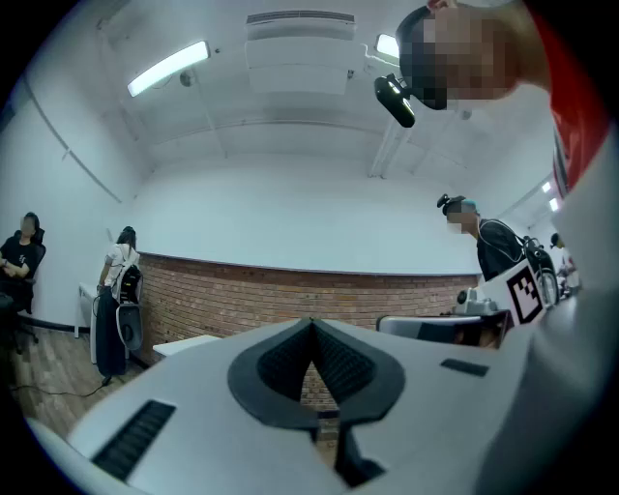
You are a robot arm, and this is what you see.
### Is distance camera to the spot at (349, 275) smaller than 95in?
yep

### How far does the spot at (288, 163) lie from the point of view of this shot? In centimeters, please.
186.8cm

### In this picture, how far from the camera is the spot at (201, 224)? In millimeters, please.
1447mm

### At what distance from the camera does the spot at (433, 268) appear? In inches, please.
54.5in

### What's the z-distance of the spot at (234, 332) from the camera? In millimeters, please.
1182mm

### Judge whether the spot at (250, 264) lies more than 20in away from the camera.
yep

